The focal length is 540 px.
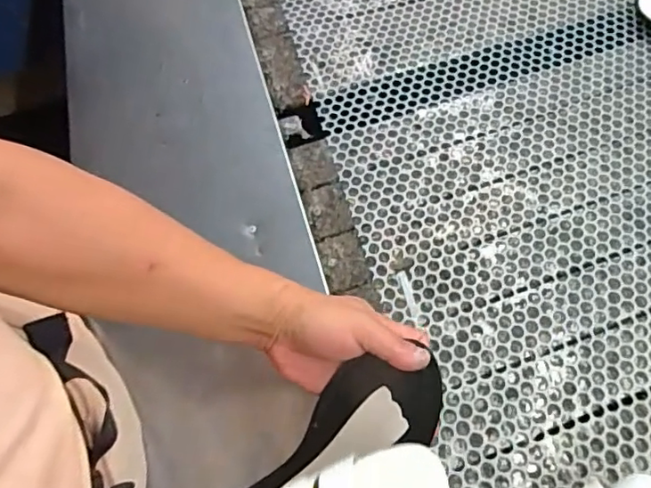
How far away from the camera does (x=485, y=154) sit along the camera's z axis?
0.609 metres

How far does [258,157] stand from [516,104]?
0.318 m

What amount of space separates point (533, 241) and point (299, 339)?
0.936 ft

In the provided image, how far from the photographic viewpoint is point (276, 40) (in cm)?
74.1

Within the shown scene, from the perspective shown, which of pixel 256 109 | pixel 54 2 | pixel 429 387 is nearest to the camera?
pixel 429 387

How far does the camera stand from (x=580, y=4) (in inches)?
26.76

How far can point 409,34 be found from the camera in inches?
28.09

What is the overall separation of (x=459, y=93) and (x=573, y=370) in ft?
1.182

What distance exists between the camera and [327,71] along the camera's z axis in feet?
2.313

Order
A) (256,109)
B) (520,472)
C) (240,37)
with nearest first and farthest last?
(520,472), (256,109), (240,37)

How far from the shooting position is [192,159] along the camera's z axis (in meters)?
0.659

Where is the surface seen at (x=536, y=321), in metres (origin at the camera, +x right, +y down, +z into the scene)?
(0.212, 0.078, 0.520)

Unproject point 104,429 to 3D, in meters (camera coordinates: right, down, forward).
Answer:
(-0.136, 0.116, 0.388)

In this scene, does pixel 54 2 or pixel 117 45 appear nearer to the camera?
pixel 117 45

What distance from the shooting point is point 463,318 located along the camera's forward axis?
1.761 feet

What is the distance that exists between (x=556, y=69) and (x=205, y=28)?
1.586 feet

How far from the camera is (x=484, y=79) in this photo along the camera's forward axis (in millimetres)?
656

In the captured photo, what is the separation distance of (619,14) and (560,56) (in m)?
0.106

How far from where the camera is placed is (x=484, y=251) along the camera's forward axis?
563 millimetres

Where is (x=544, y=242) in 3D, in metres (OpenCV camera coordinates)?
(0.236, -0.001, 0.551)

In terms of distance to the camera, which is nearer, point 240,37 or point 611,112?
point 611,112

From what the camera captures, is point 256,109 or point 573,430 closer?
point 573,430

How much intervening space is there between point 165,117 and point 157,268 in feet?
1.166
